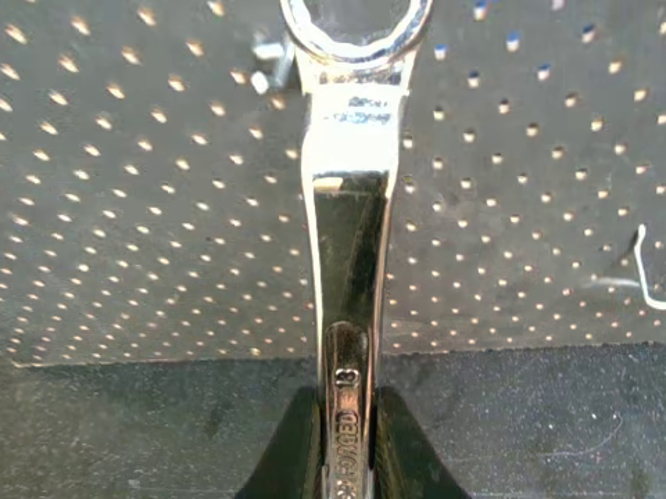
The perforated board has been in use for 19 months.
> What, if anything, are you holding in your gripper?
I am holding a shiny metal wrench.
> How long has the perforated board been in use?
The perforated board has been in use for 19 months.
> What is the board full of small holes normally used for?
It is normally used for hanging tools and other items on hooks or pegs.
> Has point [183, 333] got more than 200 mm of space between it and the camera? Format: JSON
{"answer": true}
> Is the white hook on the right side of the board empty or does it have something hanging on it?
Empty
